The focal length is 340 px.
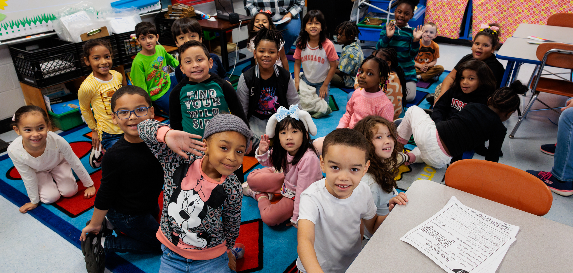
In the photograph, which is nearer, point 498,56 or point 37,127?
point 37,127

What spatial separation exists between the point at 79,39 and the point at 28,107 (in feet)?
4.63

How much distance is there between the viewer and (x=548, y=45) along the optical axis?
2703 mm

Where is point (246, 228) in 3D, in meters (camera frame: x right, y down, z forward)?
(-0.24, 0.55, 2.01)

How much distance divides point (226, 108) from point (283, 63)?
1362mm

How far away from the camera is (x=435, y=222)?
120 centimetres

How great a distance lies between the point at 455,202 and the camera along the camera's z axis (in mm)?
1304

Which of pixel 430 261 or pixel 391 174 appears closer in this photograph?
pixel 430 261

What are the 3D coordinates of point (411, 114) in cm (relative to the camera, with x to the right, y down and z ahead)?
(84, -15, 228)

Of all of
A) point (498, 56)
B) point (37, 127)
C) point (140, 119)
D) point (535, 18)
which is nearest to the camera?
point (140, 119)

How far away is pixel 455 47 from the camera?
566 centimetres

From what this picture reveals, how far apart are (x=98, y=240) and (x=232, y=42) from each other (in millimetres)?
3496

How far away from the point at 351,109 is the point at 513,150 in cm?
150

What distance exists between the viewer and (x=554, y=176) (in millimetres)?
2373

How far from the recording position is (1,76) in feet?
9.89

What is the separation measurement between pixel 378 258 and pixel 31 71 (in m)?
3.24

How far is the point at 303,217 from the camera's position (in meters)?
1.18

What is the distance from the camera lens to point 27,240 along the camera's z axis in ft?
6.39

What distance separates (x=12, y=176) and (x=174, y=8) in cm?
244

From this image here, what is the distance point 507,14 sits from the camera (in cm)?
535

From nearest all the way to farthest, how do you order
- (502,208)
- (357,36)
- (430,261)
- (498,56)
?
(430,261) < (502,208) < (498,56) < (357,36)

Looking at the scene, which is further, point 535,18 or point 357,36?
point 535,18

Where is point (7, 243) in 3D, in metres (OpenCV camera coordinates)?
(-1.58, 0.61, 1.92)
